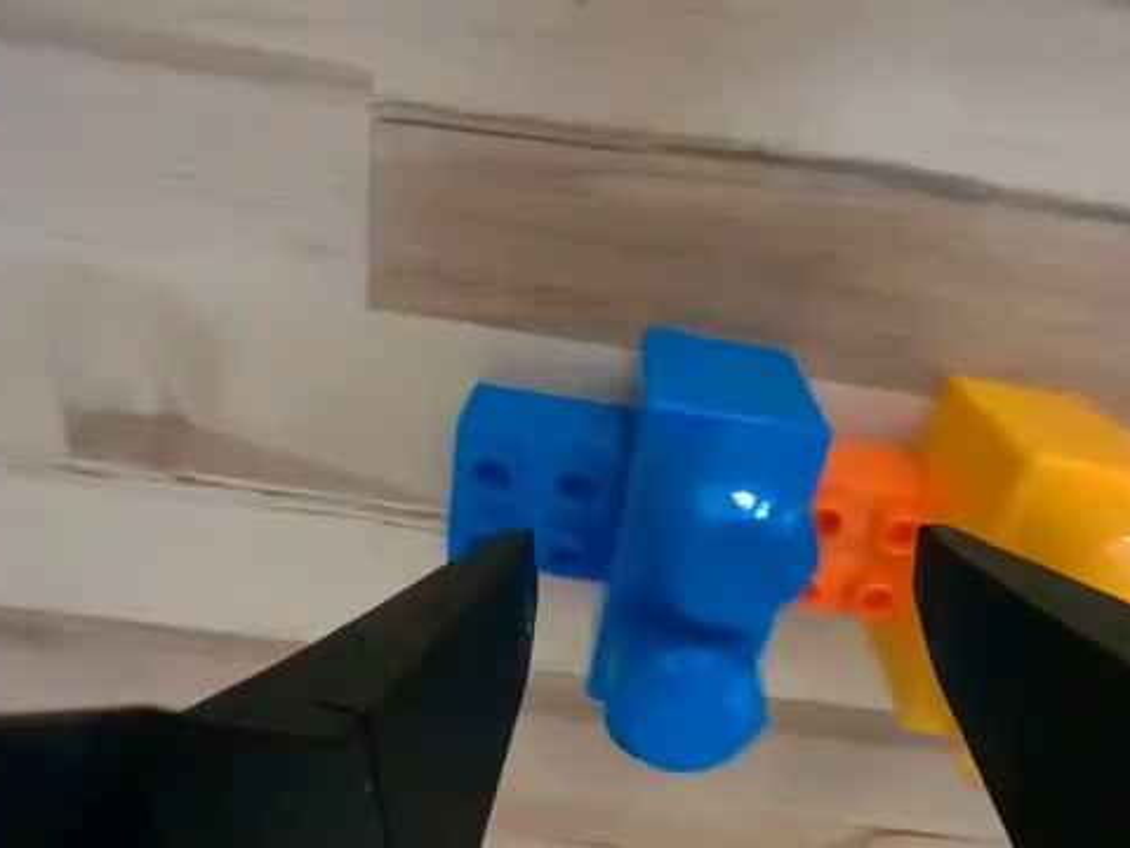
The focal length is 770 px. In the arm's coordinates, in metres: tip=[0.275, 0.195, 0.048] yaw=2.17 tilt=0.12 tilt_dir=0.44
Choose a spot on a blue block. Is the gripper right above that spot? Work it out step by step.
Blue block: pixel (712, 564)
Going straight down, the gripper lands at: (732, 519)
Offset right in the picture ≈ -0.003 m
Offset up in the picture ≈ -0.008 m
Picture right, in the arm's axes = (cos(yaw), sin(yaw)) = (cos(2.17), sin(2.17)) = (-0.564, 0.826)
Picture up, in the arm's axes = (-sin(yaw), cos(yaw)) = (-0.826, -0.564)
Move = offset right × picture right + offset up × picture up = -0.003 × (-0.564, 0.826) + (-0.008) × (-0.826, -0.564) = (0.008, 0.002) m
Goal = tip + move = (0.275, 0.195) + (0.008, 0.002) = (0.283, 0.197) m
Distance to move = √(0.008² + 0.002²) = 0.008 m
Lined up (within 0.02 m)? 0.008 < 0.02, so yes
